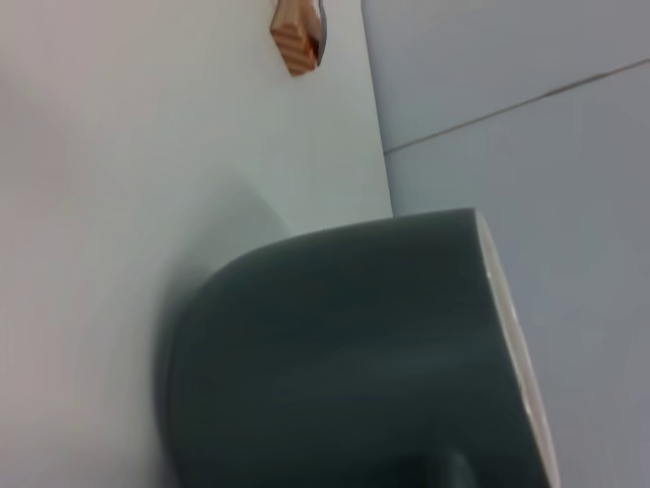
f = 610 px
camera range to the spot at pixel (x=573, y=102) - 51.9 cm
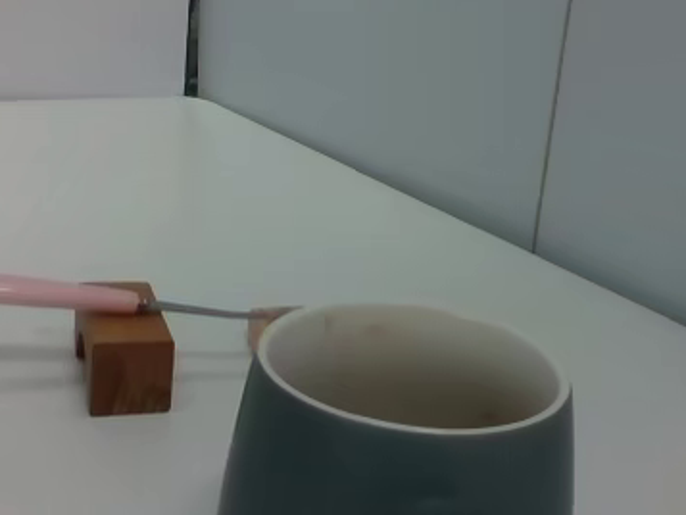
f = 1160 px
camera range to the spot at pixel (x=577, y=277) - 63.4 cm
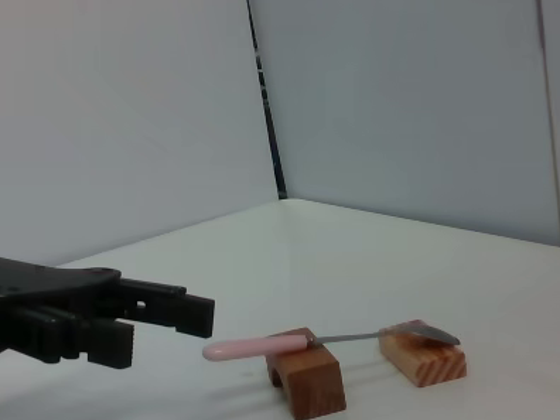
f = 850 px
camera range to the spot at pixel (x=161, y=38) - 91.2 cm
